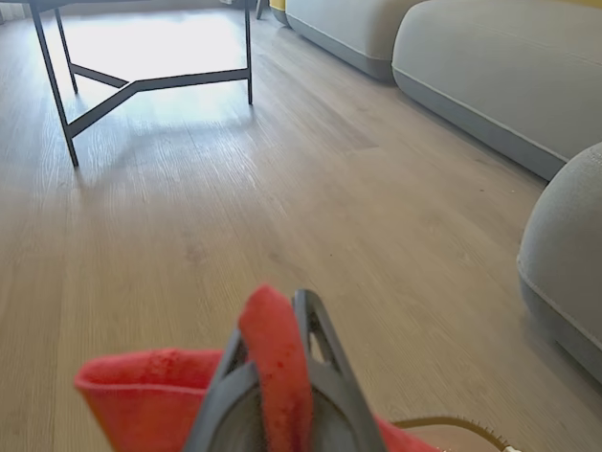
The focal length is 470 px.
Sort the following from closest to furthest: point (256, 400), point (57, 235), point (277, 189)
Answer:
1. point (256, 400)
2. point (57, 235)
3. point (277, 189)

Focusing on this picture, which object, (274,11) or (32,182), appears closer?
(32,182)

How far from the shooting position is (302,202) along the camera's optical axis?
1.194 meters

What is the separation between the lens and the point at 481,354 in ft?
2.572

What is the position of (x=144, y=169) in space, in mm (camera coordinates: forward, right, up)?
(1336, -445, 158)

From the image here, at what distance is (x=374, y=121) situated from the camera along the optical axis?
1659mm

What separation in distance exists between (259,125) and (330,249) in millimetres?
718

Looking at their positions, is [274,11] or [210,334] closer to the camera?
[210,334]

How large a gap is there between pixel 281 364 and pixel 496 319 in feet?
2.840

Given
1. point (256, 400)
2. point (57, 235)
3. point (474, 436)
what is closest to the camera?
point (256, 400)

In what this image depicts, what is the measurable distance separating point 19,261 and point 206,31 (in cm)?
213.8

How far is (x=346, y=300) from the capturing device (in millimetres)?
898

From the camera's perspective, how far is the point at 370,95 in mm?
1885

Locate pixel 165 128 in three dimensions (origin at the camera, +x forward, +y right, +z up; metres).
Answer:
(1.576, -0.453, 0.323)

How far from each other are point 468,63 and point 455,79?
2.77 inches

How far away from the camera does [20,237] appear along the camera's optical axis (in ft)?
3.468

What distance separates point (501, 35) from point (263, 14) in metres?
2.163

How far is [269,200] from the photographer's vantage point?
120.0 cm

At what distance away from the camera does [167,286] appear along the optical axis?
3.029 feet

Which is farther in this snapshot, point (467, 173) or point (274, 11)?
point (274, 11)

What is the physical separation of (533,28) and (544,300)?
895mm

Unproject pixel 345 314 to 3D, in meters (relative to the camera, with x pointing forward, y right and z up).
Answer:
(0.859, 0.081, -0.163)

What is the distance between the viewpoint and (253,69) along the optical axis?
2.145 metres
